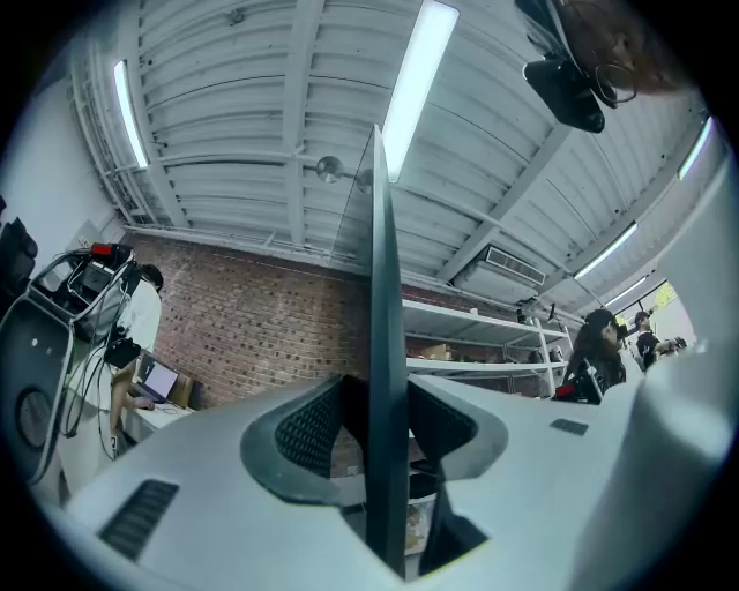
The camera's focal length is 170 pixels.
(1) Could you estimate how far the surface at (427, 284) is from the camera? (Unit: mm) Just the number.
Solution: 2173
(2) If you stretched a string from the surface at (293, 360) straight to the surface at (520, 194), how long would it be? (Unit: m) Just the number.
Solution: 2.576
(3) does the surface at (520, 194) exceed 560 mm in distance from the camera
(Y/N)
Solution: Y
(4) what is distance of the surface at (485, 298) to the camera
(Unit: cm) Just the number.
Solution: 228.5
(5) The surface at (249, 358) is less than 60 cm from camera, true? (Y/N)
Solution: N
